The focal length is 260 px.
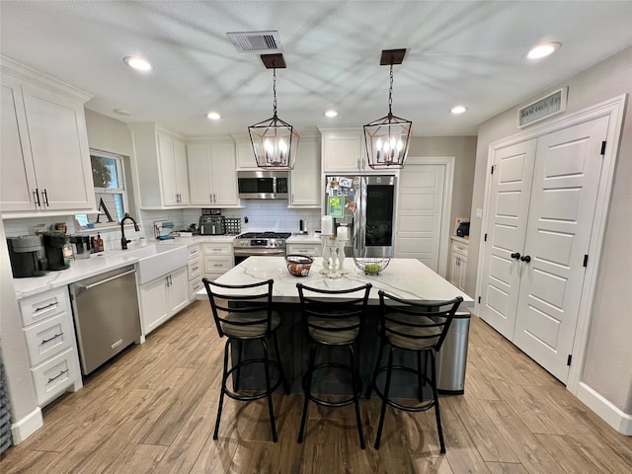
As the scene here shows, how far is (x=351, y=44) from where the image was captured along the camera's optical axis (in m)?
1.68

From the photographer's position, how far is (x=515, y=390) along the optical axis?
2.10 metres

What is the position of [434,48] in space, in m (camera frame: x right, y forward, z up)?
(0.77, 1.72, 1.23)

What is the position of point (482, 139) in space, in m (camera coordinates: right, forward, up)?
(2.12, 3.36, 1.24)

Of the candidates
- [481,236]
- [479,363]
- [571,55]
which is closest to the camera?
[571,55]

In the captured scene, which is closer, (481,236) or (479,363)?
(479,363)

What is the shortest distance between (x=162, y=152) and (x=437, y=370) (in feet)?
13.3

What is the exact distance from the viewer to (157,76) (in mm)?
2104

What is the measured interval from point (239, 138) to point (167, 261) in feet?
6.87

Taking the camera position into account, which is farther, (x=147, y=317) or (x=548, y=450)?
(x=147, y=317)

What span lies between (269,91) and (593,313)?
312 cm

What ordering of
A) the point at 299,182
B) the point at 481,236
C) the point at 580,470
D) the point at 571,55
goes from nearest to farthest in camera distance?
the point at 580,470
the point at 571,55
the point at 481,236
the point at 299,182

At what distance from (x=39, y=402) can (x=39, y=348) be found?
374 mm

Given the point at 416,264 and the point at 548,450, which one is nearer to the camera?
the point at 548,450

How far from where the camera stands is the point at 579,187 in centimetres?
204

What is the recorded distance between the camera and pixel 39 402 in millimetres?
1792

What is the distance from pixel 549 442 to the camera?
65.0 inches

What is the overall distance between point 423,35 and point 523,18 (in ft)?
1.68

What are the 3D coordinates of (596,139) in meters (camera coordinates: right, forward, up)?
(2.03, 1.90, 0.70)

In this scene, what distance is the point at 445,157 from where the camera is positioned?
4.07 metres

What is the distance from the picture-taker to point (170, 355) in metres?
2.56

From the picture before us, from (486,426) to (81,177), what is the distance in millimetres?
3853

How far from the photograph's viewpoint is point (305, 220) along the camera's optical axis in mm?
4395
